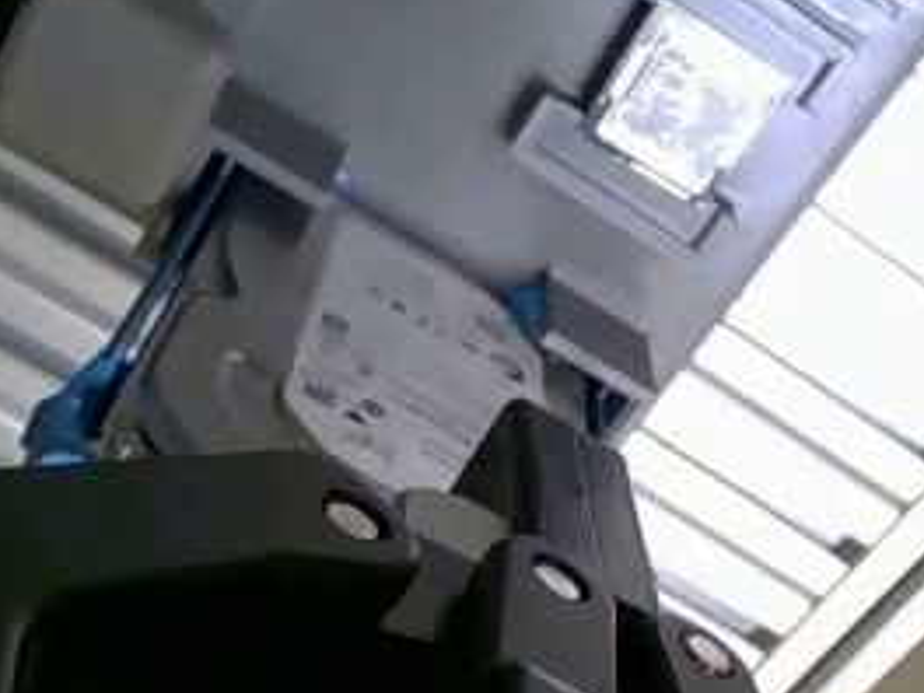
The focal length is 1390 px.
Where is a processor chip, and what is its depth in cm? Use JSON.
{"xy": [687, 103], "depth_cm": 32.8}
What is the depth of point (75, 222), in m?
0.36
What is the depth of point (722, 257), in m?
0.36
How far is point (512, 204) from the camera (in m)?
0.35
